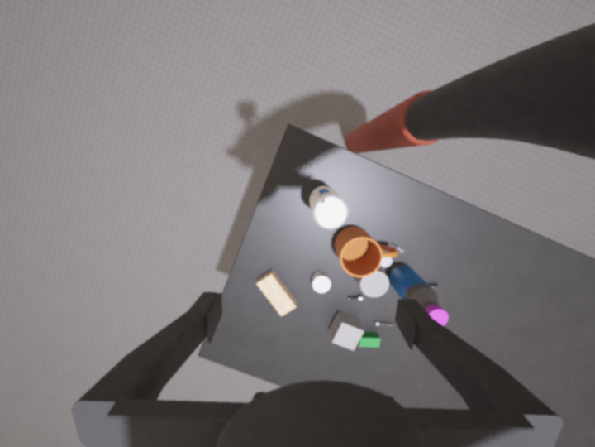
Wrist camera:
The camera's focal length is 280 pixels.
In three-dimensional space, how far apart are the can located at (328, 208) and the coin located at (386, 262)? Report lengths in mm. 229
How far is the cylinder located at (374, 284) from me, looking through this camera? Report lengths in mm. 509
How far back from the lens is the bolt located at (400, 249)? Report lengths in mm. 544
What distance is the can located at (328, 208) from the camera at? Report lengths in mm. 399
